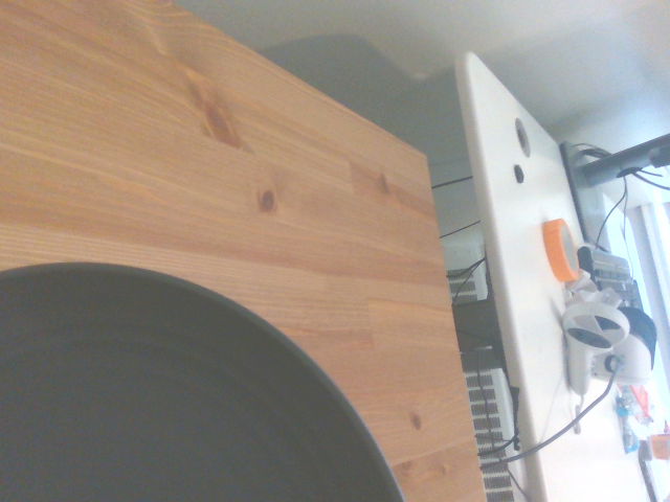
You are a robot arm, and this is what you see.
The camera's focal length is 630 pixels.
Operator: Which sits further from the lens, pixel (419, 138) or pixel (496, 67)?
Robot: pixel (419, 138)
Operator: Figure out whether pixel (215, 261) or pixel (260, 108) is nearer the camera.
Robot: pixel (215, 261)
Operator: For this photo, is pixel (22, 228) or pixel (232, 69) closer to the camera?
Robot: pixel (22, 228)
